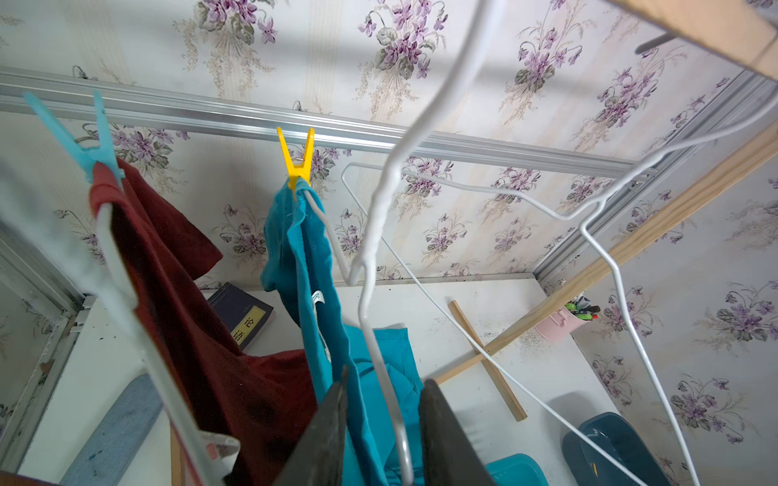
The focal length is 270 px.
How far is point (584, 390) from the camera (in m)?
0.674
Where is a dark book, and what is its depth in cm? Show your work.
Location: (243, 315)
Edge pixels: (215, 290), (259, 331)
Apparent size = √((259 − 215)² + (331 − 290)²) = 60 px
Actual size ≈ 12.9 cm
Depth = focal length × actual size ÷ apparent size = 270 × 12.9 ÷ 60 = 58.0 cm
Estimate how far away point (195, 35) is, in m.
0.309
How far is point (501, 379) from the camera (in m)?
0.611
